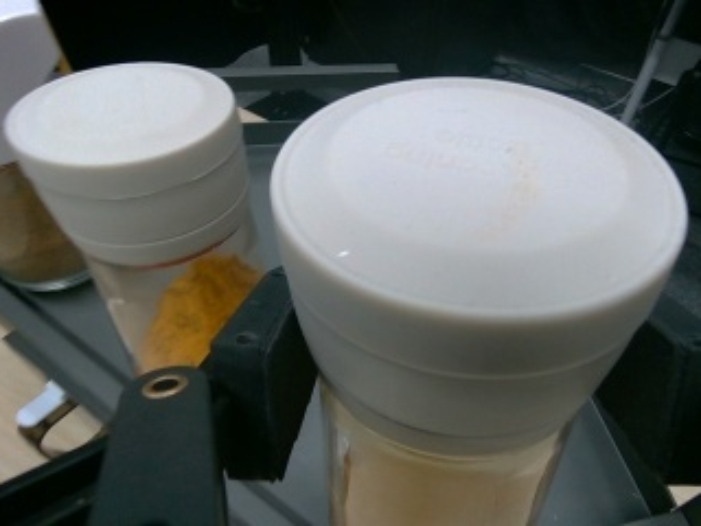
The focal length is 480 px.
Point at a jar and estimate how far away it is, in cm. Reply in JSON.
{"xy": [123, 134], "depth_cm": 11.9}
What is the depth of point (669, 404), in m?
0.07
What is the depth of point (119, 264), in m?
0.13
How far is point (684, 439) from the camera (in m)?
0.07
